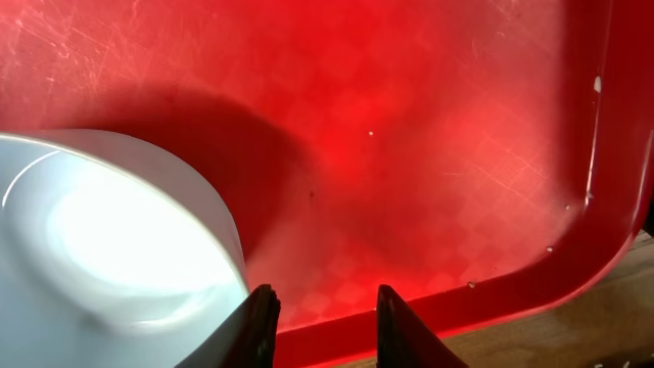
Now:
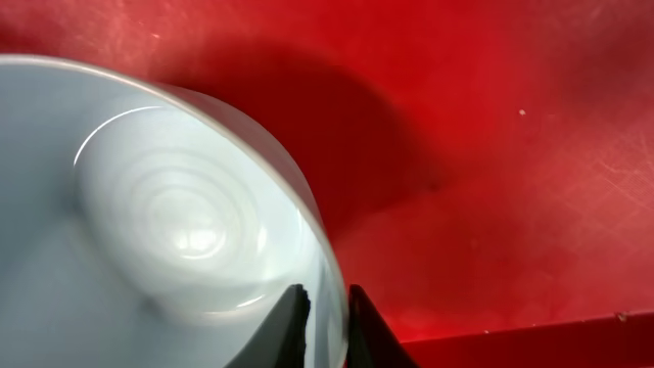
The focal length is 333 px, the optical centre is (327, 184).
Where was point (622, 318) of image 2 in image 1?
[472, 285]
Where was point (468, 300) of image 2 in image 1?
[354, 284]
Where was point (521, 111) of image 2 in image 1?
[370, 133]
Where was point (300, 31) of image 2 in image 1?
[182, 74]
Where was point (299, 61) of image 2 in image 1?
[184, 99]
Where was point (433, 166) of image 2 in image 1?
[308, 178]
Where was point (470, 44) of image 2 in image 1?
[322, 82]
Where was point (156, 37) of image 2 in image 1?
[51, 80]
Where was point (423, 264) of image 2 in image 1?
[312, 258]
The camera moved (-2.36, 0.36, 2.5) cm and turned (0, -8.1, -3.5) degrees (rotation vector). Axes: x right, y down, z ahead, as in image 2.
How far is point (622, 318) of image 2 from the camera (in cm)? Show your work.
In image 1: (472, 285)
Lens distortion: small
Without the rotation = (472, 285) rotated by (0, 8.1, 3.5) degrees = (525, 303)
Shift in x = 525 - 622 = -97 px
Pixels from centre = 525 - 327 = 198 px
Depth = (focal length × move right - pixels from centre × move ahead) / shift = (333 × (-2.36) - 198 × 2.5) / (-97) = (-785.88 - 495) / (-97) = -1280.88 / (-97) = 13.2 cm
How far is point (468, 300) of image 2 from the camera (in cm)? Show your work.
In image 1: (354, 284)
Lens distortion: small
Without the rotation = (354, 284) rotated by (0, 8.1, 3.5) degrees = (396, 289)
Shift in x = 396 - 468 = -72 px
Pixels from centre = 396 - 327 = 69 px
Depth = (focal length × move right - pixels from centre × move ahead) / shift = (333 × (-2.36) - 69 × 2.5) / (-72) = (-785.88 - 172.5) / (-72) = -958.38 / (-72) = 13.3 cm
